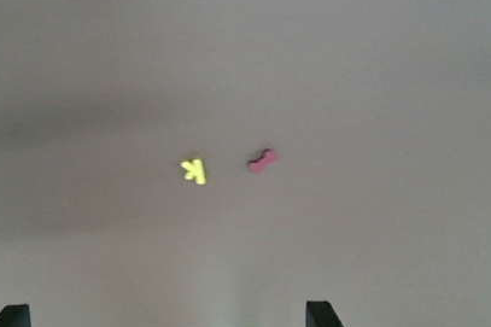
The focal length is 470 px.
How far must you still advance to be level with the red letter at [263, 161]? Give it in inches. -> roughly 15.6 inches
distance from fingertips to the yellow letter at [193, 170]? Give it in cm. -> roughly 39.1 centimetres
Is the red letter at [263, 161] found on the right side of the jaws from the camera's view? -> yes
